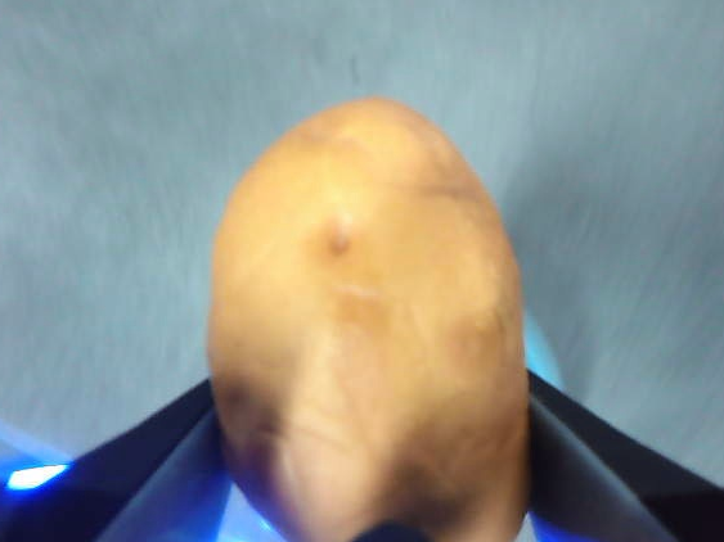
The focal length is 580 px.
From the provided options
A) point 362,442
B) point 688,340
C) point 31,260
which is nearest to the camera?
point 362,442

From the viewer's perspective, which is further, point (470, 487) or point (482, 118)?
point (482, 118)

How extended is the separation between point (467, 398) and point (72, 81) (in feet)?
1.069

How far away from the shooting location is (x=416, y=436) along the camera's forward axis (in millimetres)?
80

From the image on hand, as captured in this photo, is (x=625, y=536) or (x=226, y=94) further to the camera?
(x=226, y=94)

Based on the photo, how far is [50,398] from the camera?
0.303 meters

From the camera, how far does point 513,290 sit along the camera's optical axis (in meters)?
0.097

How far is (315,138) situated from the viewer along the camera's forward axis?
98mm

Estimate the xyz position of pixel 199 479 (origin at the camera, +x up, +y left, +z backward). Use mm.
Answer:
(-36, 28, -103)

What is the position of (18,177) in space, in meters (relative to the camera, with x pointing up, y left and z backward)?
(0.051, 0.186, -0.322)

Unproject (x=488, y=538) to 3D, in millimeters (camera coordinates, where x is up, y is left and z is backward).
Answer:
(-43, -20, -94)

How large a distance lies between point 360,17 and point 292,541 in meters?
0.299

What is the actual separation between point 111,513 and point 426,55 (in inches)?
11.52

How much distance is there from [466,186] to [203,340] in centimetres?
23.3

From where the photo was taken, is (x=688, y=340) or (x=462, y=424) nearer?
(x=462, y=424)

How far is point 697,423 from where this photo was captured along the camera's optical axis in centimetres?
27.9

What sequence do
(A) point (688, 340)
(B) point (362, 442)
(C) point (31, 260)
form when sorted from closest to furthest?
1. (B) point (362, 442)
2. (A) point (688, 340)
3. (C) point (31, 260)

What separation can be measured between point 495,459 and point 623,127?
0.872 feet

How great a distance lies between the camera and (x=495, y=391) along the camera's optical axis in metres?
0.088

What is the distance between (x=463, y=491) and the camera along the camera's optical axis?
0.286 ft

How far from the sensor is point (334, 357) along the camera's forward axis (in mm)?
80

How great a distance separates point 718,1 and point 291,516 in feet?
1.179

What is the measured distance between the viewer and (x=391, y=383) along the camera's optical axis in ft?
0.261
